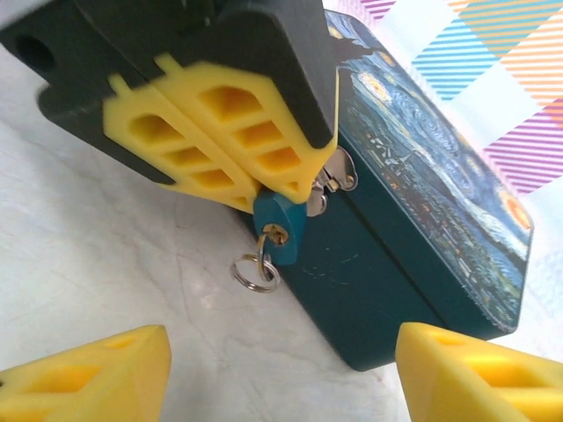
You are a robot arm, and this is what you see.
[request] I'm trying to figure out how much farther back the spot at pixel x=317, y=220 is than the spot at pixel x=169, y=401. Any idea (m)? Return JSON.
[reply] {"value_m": 0.028}
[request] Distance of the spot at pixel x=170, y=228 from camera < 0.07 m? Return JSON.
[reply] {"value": false}
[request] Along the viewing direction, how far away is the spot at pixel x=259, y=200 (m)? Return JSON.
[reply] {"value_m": 0.102}
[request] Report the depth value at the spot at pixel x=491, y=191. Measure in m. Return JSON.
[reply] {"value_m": 0.195}
